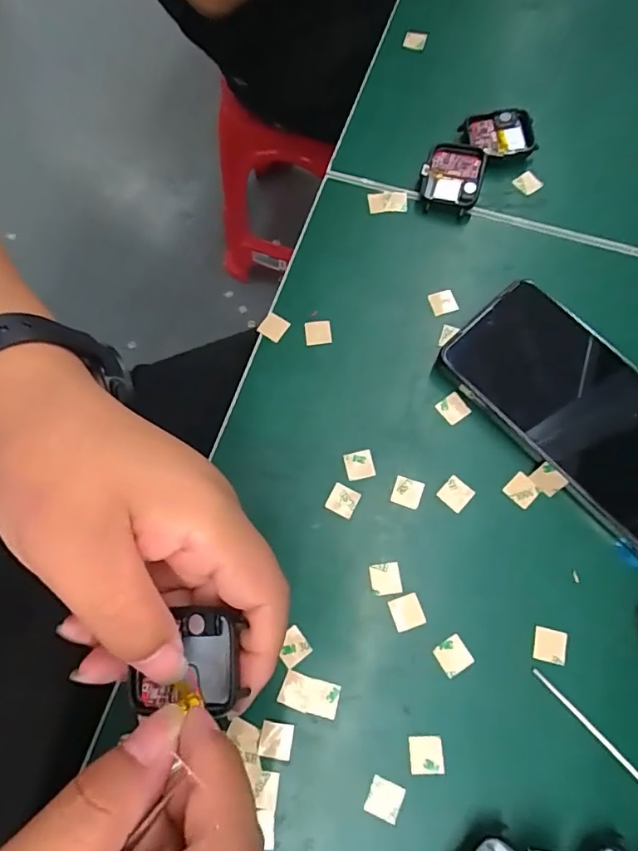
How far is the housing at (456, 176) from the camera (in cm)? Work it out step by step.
Edges: (472, 147), (458, 218)
True size: about 4.7 cm
Size in the image = sqrt((472 - 458)^2 + (218 - 147)^2) = 72 px
Focal length: about 510 px
Distance from the camera = focal length * true size / size in the image = 510 * 4.7 / 72 = 33.3 cm
